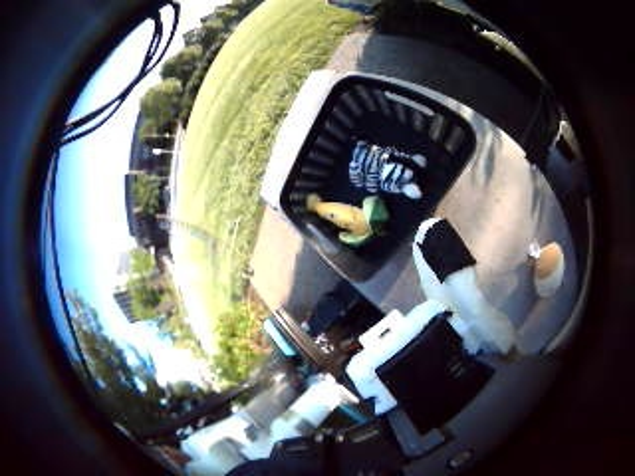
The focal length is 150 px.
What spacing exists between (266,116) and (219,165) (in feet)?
5.18

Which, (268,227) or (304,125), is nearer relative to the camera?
(304,125)

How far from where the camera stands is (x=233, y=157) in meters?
1.92

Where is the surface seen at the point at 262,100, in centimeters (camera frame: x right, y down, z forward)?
(-64.1, -160.9, 136.1)

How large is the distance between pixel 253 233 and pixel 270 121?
128.9cm

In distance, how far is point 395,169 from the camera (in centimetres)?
25.3

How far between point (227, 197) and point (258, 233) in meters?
1.04

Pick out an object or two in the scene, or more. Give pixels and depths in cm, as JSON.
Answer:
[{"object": "black-and-white striped zebra toy", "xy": [381, 167], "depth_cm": 27.5}, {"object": "black slatted container", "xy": [314, 149], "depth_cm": 33.6}]

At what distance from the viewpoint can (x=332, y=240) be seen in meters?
0.38

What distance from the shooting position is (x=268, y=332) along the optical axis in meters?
0.46

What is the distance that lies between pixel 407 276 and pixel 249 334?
212.6cm

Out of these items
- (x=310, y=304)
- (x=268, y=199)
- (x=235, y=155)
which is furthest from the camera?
(x=235, y=155)

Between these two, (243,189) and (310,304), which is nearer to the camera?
(310,304)

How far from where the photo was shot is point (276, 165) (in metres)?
0.57

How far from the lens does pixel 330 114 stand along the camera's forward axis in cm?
28.3

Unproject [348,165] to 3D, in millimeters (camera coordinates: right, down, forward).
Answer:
(89, -190, 395)

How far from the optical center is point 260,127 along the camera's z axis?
4.677ft

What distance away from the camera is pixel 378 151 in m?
0.27
